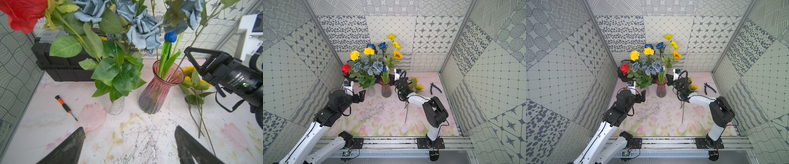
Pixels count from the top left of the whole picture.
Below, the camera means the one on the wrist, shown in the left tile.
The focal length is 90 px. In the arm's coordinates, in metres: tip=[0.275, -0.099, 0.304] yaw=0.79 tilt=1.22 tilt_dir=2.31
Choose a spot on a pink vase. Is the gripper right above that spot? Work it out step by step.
Pink vase: at (155, 93)
Going straight down, the gripper lands at: (118, 158)
Offset right in the picture ≈ 0.110 m
Offset up in the picture ≈ 0.159 m
Picture right, in the arm's axes = (cos(yaw), sin(yaw)) = (cos(0.79), sin(0.79)) = (0.704, 0.710)
Picture up, in the arm's axes = (-sin(yaw), cos(yaw)) = (-0.710, 0.704)
Move = offset right × picture right + offset up × picture up = 0.110 × (0.704, 0.710) + 0.159 × (-0.710, 0.704) = (-0.035, 0.190) m
Target = tip + move = (0.275, -0.099) + (-0.035, 0.190) = (0.240, 0.091) m
Distance to move = √((-0.035)² + 0.190²) = 0.193 m
Lined up (within 0.02 m)? 0.193 ≥ 0.02, so no
